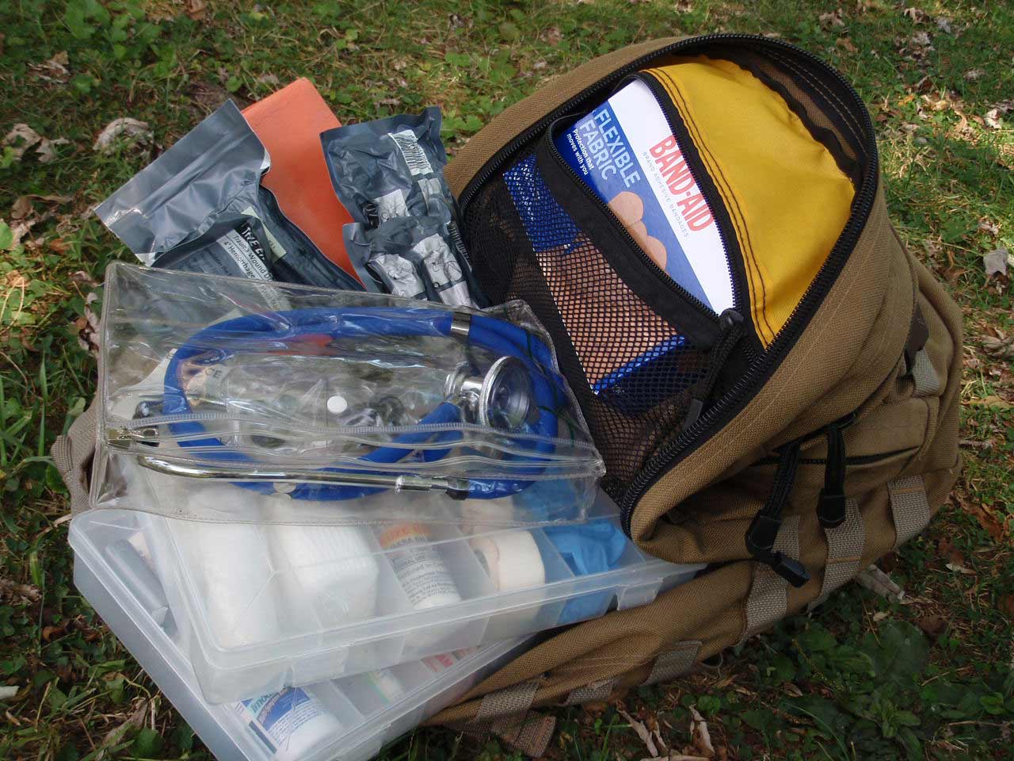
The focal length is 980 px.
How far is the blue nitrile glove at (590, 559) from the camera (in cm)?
55.4
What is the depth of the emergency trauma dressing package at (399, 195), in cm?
63.1
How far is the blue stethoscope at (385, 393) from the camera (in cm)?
52.1
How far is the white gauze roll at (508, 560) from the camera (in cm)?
52.7
